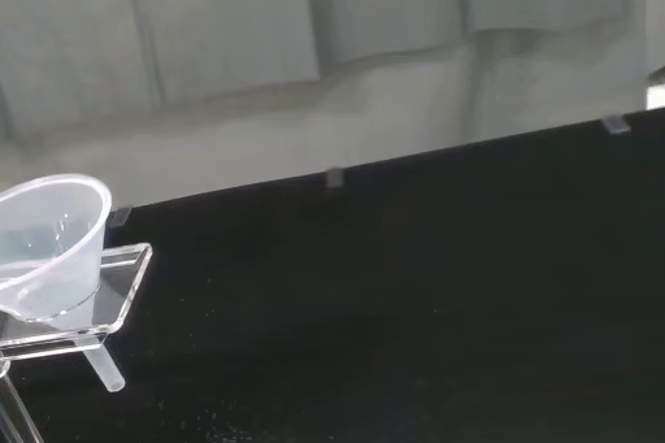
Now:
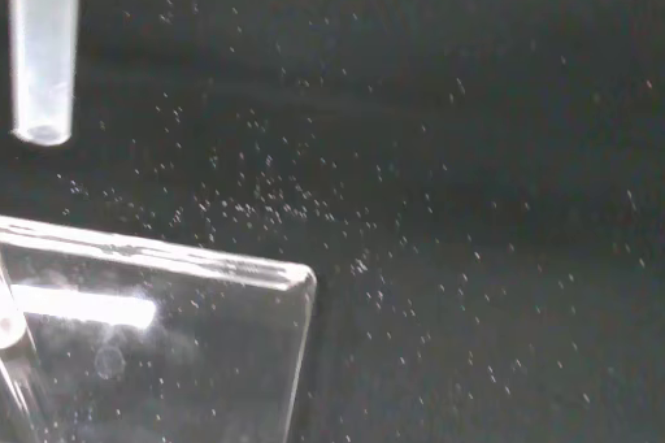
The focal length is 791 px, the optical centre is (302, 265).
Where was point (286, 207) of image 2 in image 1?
[224, 439]
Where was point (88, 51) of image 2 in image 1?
hidden
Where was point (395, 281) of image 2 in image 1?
out of view
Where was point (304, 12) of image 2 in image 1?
[232, 328]
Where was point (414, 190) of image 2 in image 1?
[295, 411]
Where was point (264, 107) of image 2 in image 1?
[210, 387]
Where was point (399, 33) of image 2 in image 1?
[286, 326]
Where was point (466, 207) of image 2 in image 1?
[324, 413]
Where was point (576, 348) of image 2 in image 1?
out of view
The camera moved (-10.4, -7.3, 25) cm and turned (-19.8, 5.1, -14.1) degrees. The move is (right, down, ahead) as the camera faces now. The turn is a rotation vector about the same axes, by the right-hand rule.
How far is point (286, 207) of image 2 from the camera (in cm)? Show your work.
Match in image 1: (224, 439)
Lens distortion: small
Corrected for the turn = (224, 439) rotated by (19.8, -5.1, 14.1) degrees = (147, 132)
Disparity in x = 147 - 286 = -139 px
Pixels from centre = 147 - 302 = -155 px
Depth = (focal length * move right - pixels from centre * move ahead) / disparity = (791 * (-10.4) - (-155) * 25) / (-139) = (-8226.4 - (-3875)) / (-139) = -4351.4 / (-139) = 31.3 cm
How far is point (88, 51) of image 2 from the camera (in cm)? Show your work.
Match in image 1: hidden, so can't triangulate
Estimated depth ≈ 37.3 cm
